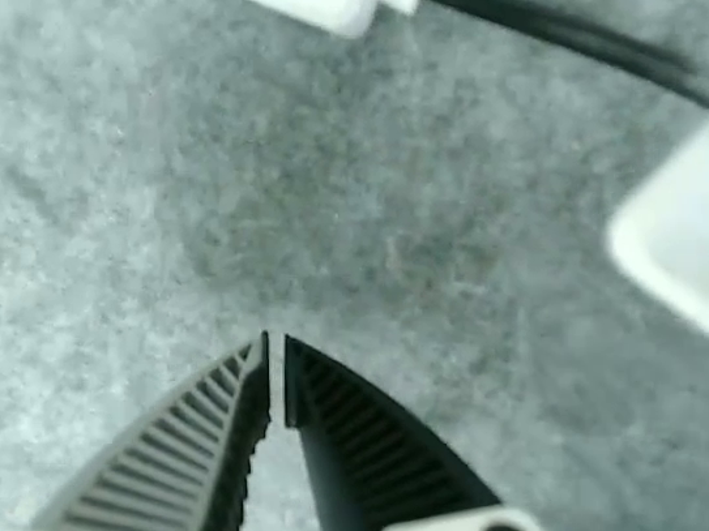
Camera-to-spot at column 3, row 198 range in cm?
13.8 cm
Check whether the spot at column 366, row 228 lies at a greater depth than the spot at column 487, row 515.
yes
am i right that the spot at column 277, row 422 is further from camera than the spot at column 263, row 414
yes
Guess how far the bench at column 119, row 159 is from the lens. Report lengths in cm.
13.3 cm
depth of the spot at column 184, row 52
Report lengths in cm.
12.5 cm
